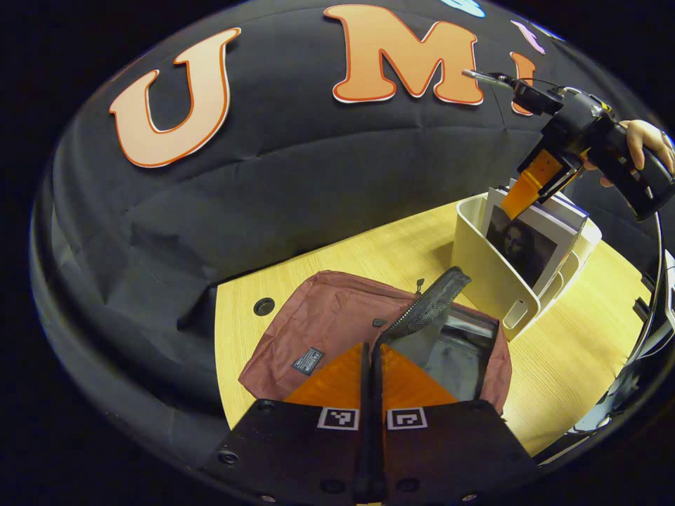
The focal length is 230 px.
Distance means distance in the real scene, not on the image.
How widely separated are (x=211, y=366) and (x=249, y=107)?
66.6cm

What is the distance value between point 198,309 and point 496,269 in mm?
669

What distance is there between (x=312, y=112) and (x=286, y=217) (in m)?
0.255

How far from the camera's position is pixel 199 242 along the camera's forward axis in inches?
17.26

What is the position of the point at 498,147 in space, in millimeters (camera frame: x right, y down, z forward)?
(455, -361, 462)

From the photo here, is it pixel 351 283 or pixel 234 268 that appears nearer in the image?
pixel 351 283

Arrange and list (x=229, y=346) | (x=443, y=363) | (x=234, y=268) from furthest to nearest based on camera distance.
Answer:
(x=234, y=268)
(x=229, y=346)
(x=443, y=363)

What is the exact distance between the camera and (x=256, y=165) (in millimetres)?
367

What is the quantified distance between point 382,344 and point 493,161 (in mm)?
688

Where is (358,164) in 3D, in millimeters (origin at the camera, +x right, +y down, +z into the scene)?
(39, -210, 432)

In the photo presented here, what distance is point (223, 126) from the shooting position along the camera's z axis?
286 mm

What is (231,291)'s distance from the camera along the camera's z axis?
0.556m

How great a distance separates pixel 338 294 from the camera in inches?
14.46

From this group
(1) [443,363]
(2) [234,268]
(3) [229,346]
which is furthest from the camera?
(2) [234,268]

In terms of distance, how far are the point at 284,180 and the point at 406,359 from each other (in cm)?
40.4

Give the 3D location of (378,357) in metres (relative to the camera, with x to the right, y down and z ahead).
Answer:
(0.022, 0.069, 0.115)

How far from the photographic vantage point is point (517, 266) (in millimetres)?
280

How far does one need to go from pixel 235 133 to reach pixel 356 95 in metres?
0.224

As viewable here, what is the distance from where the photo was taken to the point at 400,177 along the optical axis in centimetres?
48.9

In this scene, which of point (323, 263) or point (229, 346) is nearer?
point (229, 346)

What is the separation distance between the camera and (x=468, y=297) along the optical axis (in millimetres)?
407

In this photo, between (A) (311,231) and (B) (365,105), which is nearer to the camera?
(B) (365,105)

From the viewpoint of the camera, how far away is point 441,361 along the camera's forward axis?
0.861 ft
